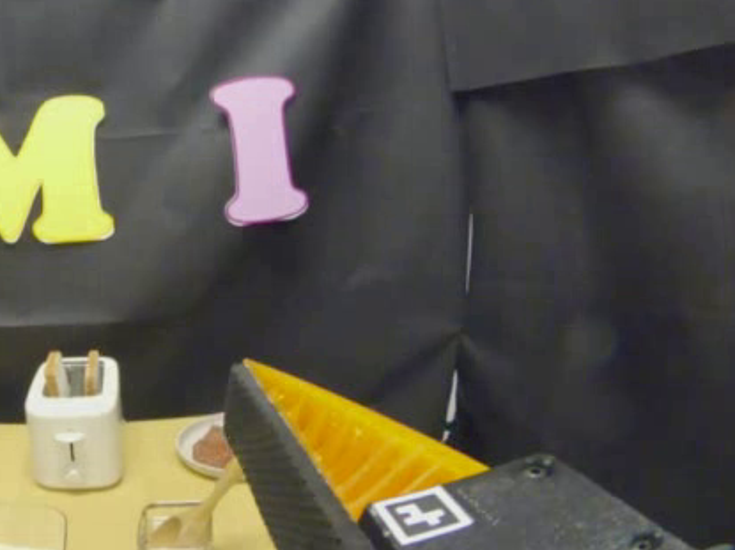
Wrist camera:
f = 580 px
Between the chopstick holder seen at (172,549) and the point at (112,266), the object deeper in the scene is the point at (112,266).
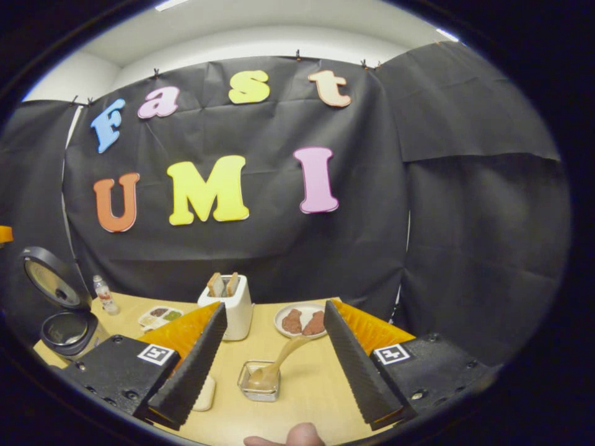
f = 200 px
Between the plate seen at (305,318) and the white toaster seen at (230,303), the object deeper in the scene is the plate.
